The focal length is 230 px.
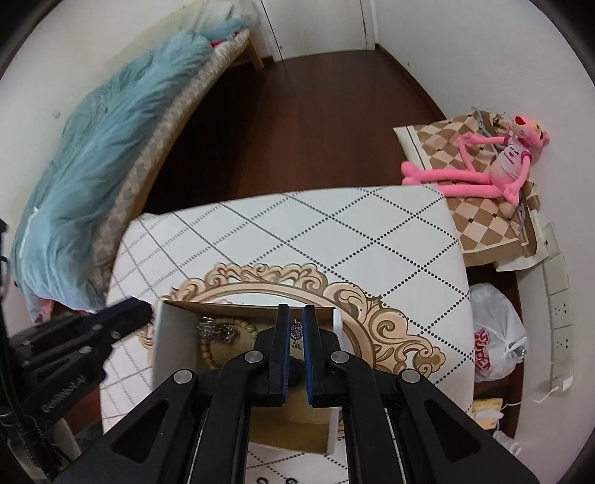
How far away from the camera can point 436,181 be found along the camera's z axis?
0.502 m

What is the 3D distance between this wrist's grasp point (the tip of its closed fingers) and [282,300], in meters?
0.124

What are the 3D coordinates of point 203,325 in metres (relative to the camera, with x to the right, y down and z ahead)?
(-0.111, 0.087, 0.251)

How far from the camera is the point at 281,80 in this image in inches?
52.55

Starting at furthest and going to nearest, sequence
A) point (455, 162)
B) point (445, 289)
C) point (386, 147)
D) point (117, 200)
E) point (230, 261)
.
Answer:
point (386, 147) > point (455, 162) > point (117, 200) > point (230, 261) > point (445, 289)

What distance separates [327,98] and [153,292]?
51.42 inches

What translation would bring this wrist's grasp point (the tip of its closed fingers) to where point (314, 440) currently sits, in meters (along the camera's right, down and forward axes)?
(0.015, 0.123, 0.017)

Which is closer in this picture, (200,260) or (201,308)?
(201,308)

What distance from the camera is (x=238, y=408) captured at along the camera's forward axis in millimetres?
53

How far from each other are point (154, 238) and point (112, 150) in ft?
1.124

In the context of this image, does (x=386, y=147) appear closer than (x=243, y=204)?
No

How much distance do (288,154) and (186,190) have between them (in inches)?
20.79

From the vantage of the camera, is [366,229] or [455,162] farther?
[455,162]

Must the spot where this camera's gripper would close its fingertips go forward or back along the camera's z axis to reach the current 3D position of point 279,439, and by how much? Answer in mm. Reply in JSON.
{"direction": "forward", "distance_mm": 19}

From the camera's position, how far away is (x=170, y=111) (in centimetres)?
60.5

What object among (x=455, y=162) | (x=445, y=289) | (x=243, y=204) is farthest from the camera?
(x=455, y=162)

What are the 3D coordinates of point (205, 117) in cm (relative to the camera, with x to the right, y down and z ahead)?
(-62.9, -94.4, 131.5)

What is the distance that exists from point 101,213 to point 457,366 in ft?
2.315

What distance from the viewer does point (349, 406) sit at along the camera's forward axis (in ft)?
0.181

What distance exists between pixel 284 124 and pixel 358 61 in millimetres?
1030

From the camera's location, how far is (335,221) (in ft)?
0.898

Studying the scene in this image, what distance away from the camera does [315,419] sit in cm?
19.0

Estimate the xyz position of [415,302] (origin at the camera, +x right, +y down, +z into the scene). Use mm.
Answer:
(127, 53, 215)

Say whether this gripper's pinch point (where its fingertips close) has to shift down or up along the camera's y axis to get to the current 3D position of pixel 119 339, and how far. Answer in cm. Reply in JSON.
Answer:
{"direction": "down", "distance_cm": 1.9}

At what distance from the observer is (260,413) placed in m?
0.203

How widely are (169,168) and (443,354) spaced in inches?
57.22

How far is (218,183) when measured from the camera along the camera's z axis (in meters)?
0.985
